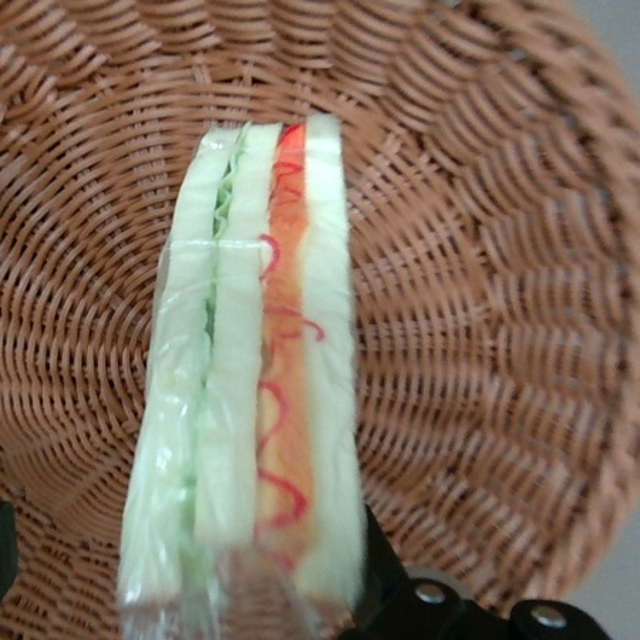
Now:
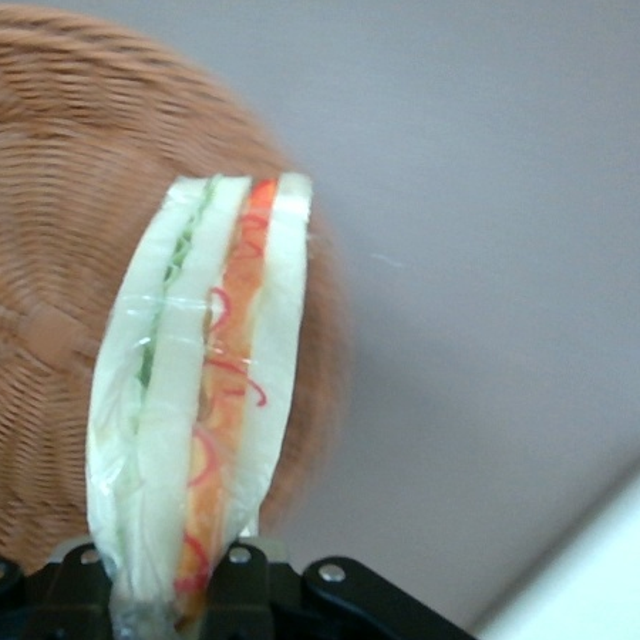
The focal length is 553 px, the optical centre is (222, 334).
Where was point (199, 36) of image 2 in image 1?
out of view
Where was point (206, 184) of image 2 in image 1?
moved
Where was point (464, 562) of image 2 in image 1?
out of view
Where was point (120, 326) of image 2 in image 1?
moved
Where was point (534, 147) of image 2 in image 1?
out of view
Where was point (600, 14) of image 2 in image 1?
out of view
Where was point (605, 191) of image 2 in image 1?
out of view
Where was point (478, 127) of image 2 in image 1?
out of view
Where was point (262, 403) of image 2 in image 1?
moved
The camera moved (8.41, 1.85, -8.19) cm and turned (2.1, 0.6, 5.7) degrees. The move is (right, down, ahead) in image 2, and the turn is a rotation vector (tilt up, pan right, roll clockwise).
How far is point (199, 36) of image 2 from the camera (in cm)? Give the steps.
In image 1: out of view, so can't triangulate
Depth by eye ≈ 27.0 cm
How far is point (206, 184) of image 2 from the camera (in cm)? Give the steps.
In image 1: it moved, so can't triangulate
Depth by eye ≈ 16.0 cm
